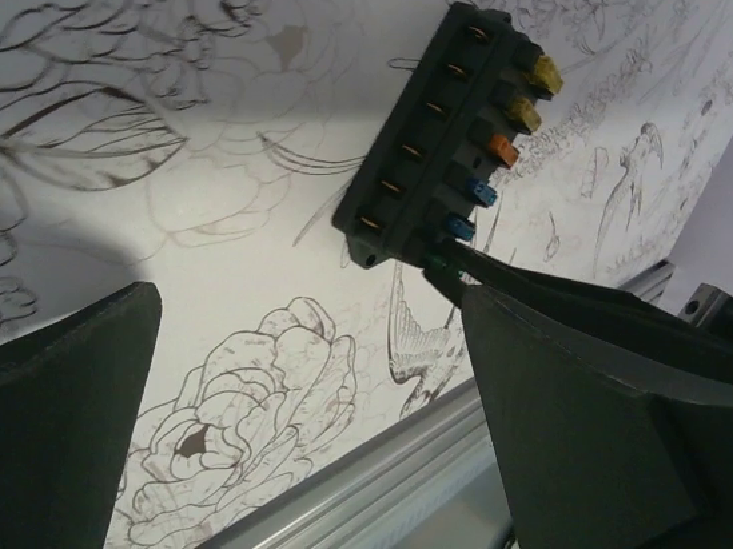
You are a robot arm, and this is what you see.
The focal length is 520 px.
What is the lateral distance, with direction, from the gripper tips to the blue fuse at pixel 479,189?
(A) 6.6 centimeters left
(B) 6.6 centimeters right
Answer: B
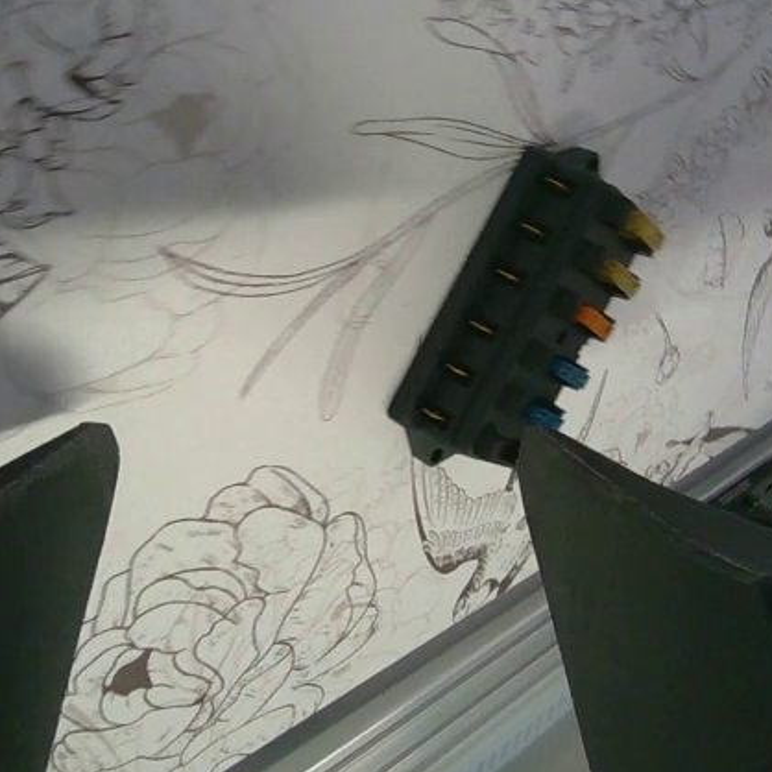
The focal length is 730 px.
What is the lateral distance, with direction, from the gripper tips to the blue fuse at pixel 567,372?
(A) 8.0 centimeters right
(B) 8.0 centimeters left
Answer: A
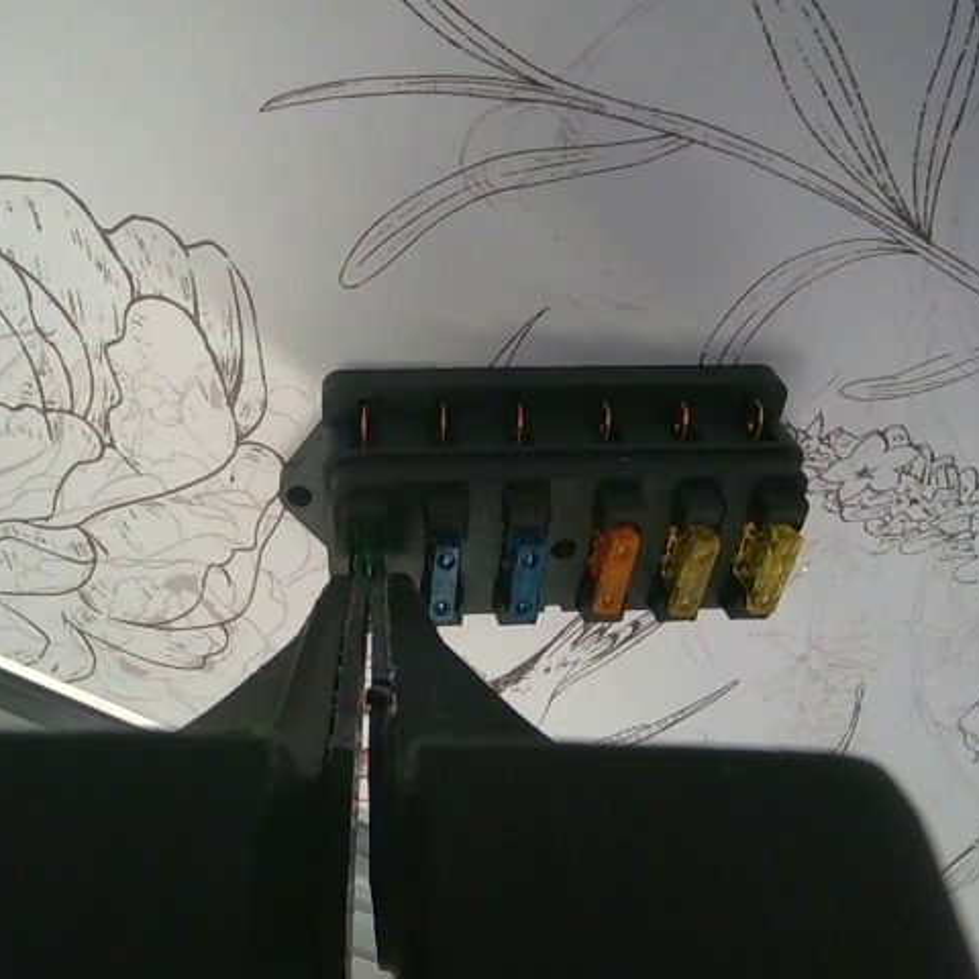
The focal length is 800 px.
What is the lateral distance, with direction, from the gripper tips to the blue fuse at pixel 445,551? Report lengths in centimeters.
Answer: 1.8 centimeters right
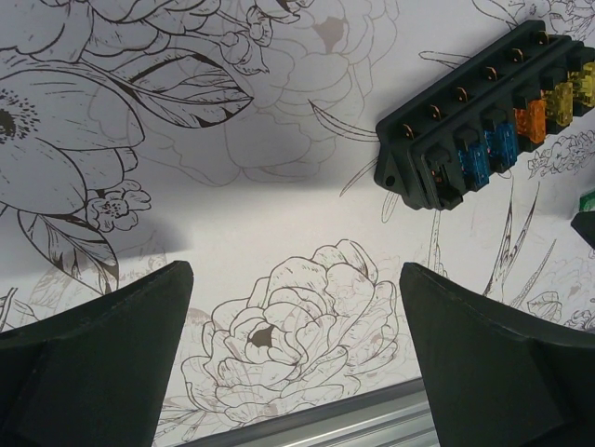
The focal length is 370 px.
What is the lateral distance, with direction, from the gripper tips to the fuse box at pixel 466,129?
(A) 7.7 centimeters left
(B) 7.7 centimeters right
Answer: B
